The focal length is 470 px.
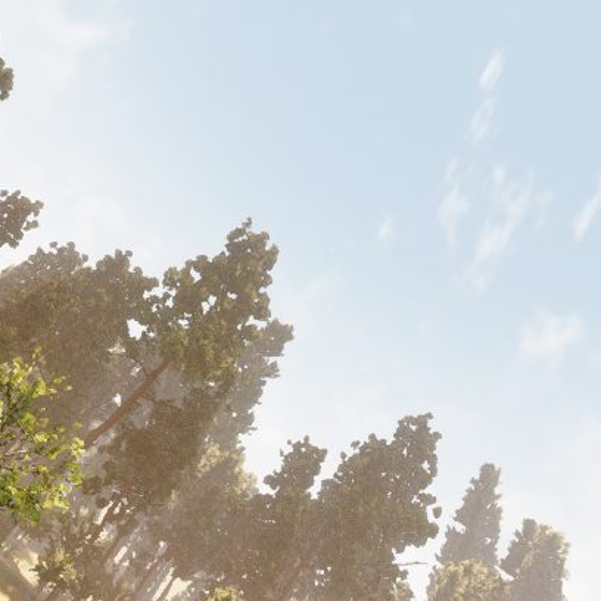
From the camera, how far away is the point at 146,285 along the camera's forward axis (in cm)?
6730

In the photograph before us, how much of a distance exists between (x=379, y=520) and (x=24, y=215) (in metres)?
68.8

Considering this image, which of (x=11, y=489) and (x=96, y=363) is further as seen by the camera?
(x=96, y=363)

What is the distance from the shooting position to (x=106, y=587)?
59.7m

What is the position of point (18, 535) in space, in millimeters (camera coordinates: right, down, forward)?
(-44866, 37401, 71209)

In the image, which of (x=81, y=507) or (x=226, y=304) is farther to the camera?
(x=81, y=507)

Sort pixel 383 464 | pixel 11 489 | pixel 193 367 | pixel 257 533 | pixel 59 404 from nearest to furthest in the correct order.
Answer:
pixel 11 489
pixel 193 367
pixel 59 404
pixel 257 533
pixel 383 464

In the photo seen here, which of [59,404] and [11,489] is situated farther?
[59,404]

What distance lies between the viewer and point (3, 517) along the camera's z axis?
5622 centimetres

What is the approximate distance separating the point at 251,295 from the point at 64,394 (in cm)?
2889

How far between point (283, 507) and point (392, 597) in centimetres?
1912

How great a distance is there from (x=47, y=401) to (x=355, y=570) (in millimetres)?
56004

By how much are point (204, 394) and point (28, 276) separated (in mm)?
33153

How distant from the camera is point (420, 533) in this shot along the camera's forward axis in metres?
74.1

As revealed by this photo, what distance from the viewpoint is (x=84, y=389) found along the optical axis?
63.6 metres

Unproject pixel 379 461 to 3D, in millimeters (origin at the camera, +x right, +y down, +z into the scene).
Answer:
(12397, 26074, 75806)

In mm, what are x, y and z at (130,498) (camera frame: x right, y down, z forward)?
(-22519, 26192, 60071)

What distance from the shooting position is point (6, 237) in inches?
2245

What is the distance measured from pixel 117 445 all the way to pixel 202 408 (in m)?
12.1

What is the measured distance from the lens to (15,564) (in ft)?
194

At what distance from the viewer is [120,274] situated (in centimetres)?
6724

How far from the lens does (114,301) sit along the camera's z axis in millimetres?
64328

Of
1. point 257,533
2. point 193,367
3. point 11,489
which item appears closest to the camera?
point 11,489
